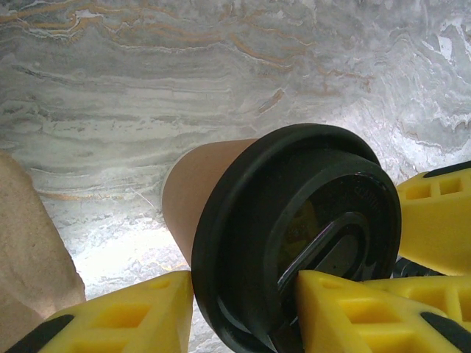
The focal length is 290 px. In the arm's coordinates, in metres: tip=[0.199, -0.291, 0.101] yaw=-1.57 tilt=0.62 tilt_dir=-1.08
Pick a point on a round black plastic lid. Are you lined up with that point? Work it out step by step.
Round black plastic lid: at (221, 184)
Spot straight below the gripper: (243, 285)
Offset right in the picture ~ -0.005 m
Offset up in the picture ~ 0.033 m
Picture right, in the arm's axes = (cos(yaw), sin(yaw)) = (cos(-1.57), sin(-1.57)) = (0.001, -1.000)
Picture up, in the arm's axes = (-sin(yaw), cos(yaw)) = (1.000, 0.001)
Move = offset right * picture right + offset up * picture up = -0.005 * (0.001, -1.000) + 0.033 * (1.000, 0.001) = (0.033, 0.005) m
Goal = tip + move = (0.199, -0.291) + (0.033, 0.005) = (0.232, -0.286) m
Length of the move = sqrt(0.033**2 + 0.005**2) = 0.033 m
Lined up (within 0.02 m)? 0.033 >= 0.02, so no
